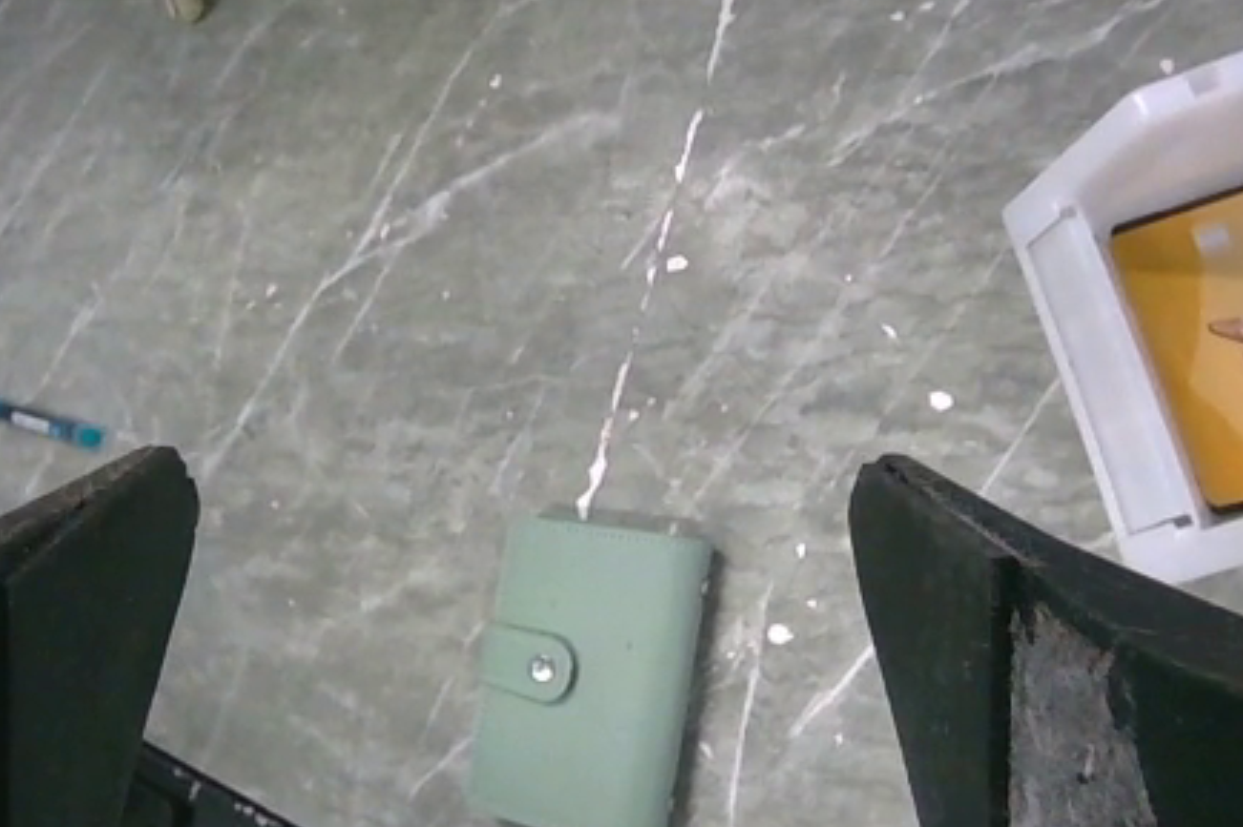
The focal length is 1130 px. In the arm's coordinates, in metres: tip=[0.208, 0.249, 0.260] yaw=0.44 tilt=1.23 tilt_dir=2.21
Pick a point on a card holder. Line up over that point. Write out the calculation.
Card holder: pixel (594, 622)
Spot straight below the gripper: (941, 595)
Error right in the image ≈ -0.113 m
Error up in the image ≈ -0.007 m
Image right, in the arm's axes = (cos(yaw), sin(yaw)) = (cos(0.44), sin(0.44)) = (0.905, 0.426)
Image up, in the arm's axes = (-sin(yaw), cos(yaw)) = (-0.426, 0.905)
Move = error right × image right + error up × image up = -0.113 × (0.905, 0.426) + (-0.007) × (-0.426, 0.905) = (-0.099, -0.054) m
New position = tip + move = (0.208, 0.249) + (-0.099, -0.054) = (0.109, 0.195) m
Length of the move = √((-0.099)² + (-0.054)²) = 0.113 m
Lined up before the move (within 0.02 m)? 0.113 ≥ 0.02, so no
